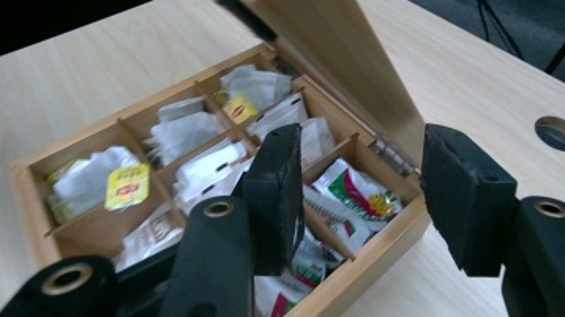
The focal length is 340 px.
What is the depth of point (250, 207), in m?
0.073
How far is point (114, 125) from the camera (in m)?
0.280
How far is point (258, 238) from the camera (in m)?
0.074
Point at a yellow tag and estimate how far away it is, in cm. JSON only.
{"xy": [127, 194], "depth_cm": 23.7}
